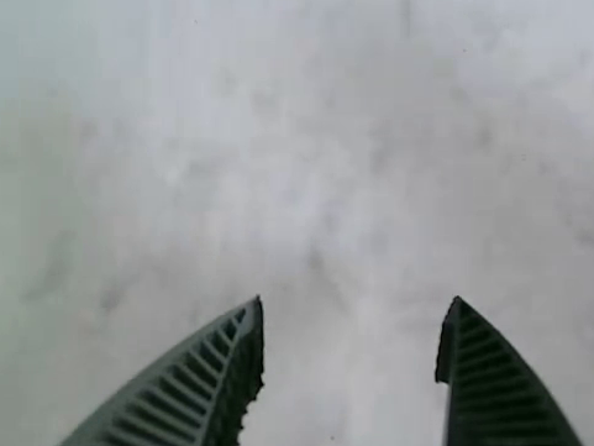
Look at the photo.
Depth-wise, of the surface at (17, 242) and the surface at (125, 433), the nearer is the surface at (125, 433).
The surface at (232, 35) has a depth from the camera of 6.7 inches.
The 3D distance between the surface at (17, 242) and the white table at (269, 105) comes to 3.4 inches.
